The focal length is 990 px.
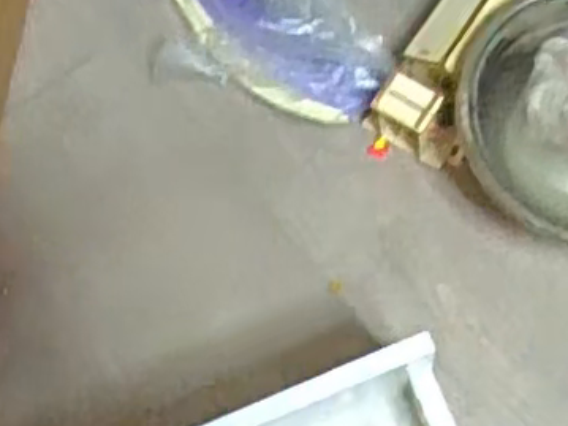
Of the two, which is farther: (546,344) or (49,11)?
(49,11)

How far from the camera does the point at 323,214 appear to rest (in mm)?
722

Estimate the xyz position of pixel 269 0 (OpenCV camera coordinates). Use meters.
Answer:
(-0.010, -0.144, 0.670)

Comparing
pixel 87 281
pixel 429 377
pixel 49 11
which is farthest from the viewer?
pixel 49 11

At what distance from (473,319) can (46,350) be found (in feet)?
0.96

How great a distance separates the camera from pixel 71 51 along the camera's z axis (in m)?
0.78

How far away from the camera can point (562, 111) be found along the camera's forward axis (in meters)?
0.68

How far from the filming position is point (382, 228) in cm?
71.4

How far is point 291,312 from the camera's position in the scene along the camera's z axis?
70.2cm

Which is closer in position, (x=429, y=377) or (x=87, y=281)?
(x=429, y=377)

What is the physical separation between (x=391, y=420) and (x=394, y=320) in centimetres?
7.4

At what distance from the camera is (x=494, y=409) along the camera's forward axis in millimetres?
670

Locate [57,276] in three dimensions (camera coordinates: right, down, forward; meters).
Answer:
(-0.157, 0.044, 0.721)

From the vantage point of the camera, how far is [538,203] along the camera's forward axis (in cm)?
70.5

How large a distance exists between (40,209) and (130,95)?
108 millimetres

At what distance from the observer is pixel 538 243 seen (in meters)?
0.70

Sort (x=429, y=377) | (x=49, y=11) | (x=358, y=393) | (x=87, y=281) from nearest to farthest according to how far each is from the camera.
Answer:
(x=429, y=377)
(x=358, y=393)
(x=87, y=281)
(x=49, y=11)

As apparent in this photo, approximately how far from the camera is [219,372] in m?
0.70

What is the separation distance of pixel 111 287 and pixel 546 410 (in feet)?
1.02

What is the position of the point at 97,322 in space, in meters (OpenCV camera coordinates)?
(-0.128, 0.075, 0.710)

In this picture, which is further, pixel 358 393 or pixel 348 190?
pixel 348 190

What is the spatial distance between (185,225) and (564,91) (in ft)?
0.95

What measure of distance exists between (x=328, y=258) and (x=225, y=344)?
0.302 ft
